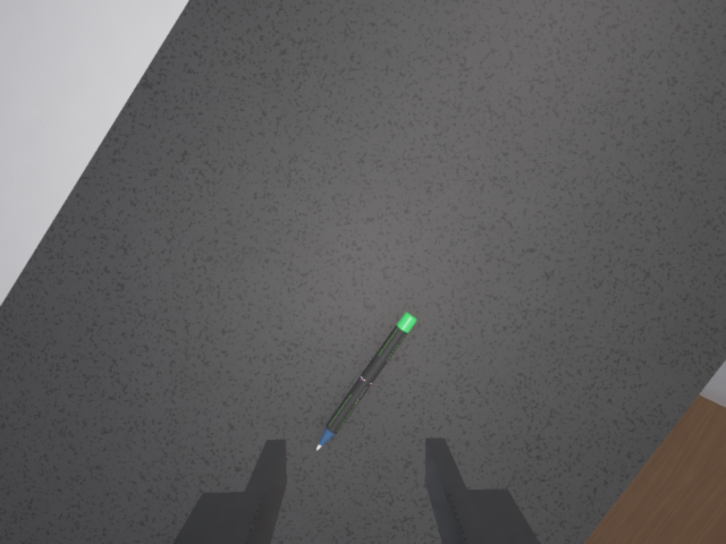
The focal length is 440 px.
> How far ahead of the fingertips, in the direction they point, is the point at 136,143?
9.0in
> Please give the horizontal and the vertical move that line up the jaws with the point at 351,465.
left by 0.2in / down by 4.9in
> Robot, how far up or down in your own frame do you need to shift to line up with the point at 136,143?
up by 6.1in
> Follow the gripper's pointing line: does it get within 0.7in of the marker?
no
